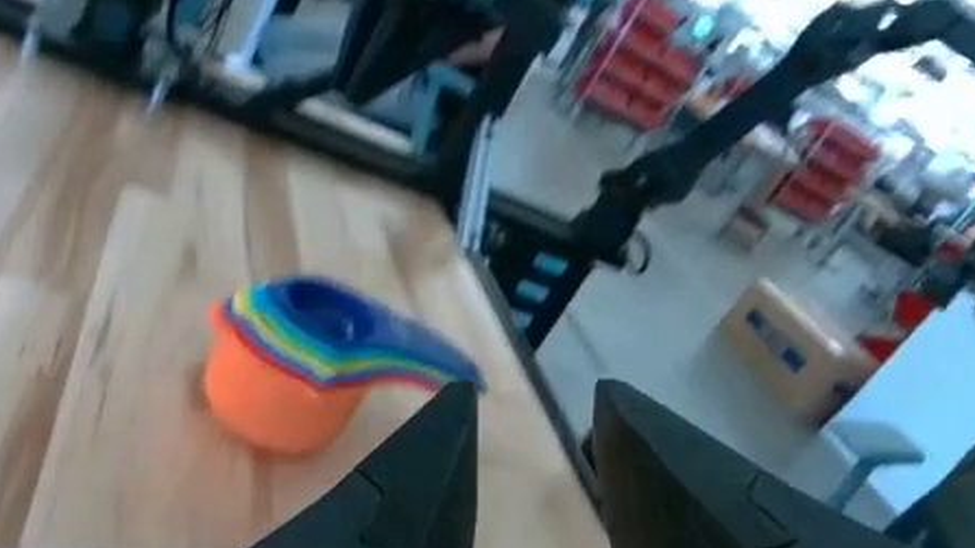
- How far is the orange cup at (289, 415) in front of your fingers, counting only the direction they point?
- 20.8 centimeters
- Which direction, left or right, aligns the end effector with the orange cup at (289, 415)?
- left
